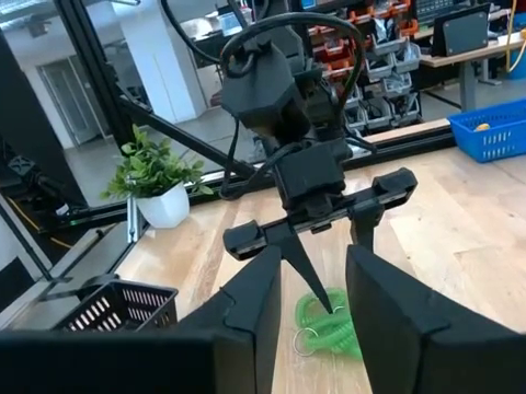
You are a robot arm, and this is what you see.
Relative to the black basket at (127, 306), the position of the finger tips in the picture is higher.
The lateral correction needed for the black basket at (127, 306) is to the left.
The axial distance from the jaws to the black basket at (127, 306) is 10 inches.
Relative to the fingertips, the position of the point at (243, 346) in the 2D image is lower.
